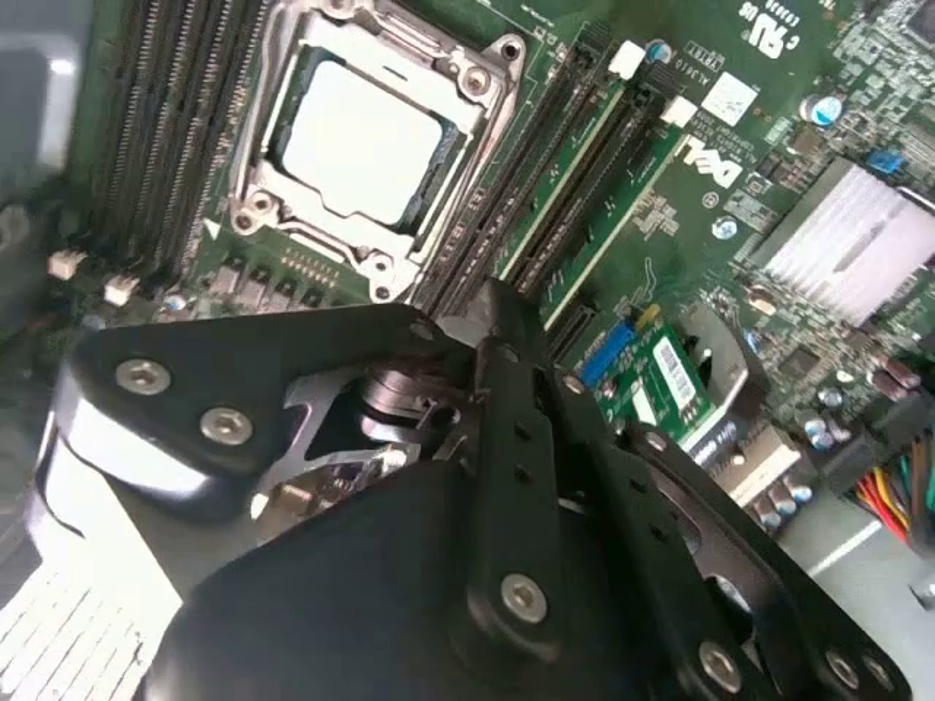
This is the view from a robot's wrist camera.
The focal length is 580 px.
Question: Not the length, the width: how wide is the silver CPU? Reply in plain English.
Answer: Close to 1.8 inches.

